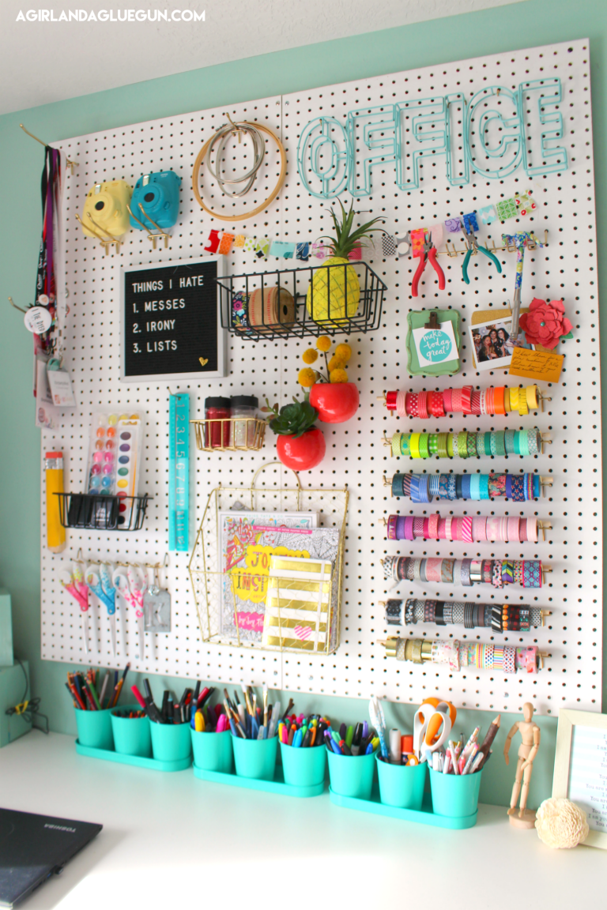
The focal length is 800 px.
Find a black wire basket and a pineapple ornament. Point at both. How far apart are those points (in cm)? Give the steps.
Black wire basket: at (302, 301), depth ≈ 160.2 cm
Pineapple ornament: at (335, 280), depth ≈ 145.9 cm
Offset across the image ≈ 6.1 cm
Depth offset = 160.2 - 145.9 = 14.3 cm
Straight-line distance = sqrt(offset across the image^2 + depth offset^2) = sqrt(6.1^2 + 14.3^2) = 15.5 cm
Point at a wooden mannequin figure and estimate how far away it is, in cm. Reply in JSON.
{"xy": [523, 766], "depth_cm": 141.7}
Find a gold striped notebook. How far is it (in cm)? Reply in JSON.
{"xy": [299, 603], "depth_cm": 156.1}
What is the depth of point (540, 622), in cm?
142.0
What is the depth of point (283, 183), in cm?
163.5
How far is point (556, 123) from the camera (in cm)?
145.8
